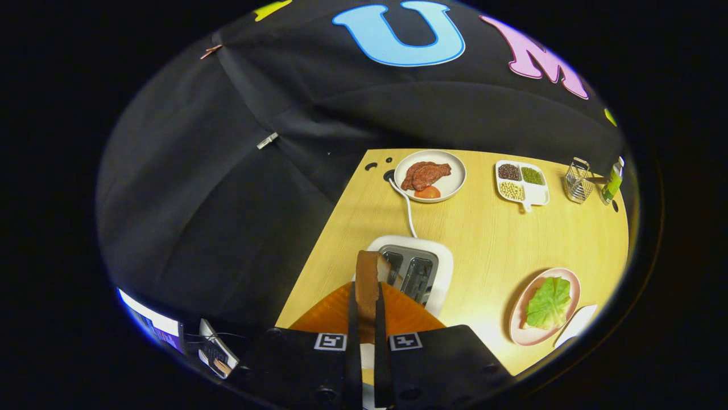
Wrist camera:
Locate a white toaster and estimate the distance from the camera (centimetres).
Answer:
(446, 257), 21.3 centimeters
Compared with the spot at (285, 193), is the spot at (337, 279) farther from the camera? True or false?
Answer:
False
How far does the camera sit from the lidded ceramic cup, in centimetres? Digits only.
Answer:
No lidded ceramic cup in view
